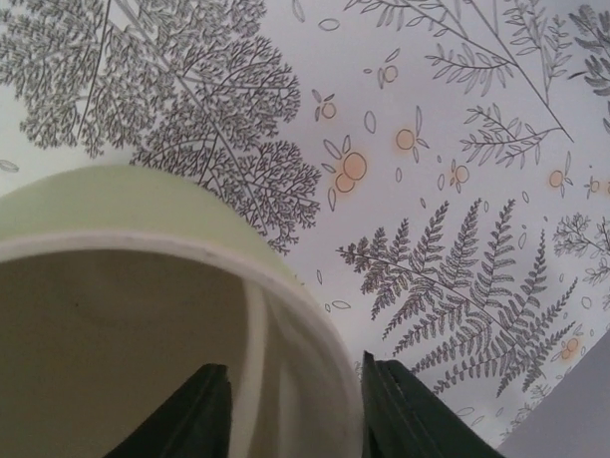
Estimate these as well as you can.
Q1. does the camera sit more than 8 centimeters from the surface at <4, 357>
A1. Yes.

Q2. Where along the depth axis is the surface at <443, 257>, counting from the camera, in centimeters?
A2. 19.8 centimeters.

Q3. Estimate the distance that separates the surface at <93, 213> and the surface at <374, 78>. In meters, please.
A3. 0.128 meters.

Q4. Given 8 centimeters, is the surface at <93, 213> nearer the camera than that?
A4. Yes.

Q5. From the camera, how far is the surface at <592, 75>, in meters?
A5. 0.197 meters.

